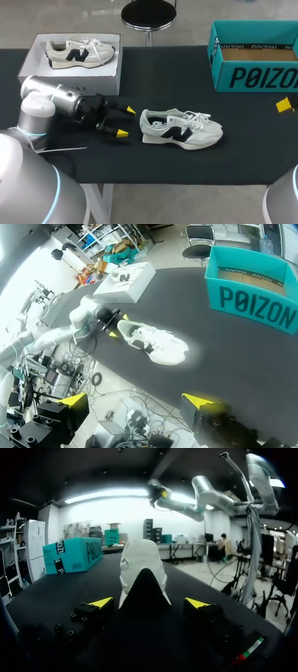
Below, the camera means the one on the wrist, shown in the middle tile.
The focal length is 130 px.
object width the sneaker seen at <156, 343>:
0.094 m.
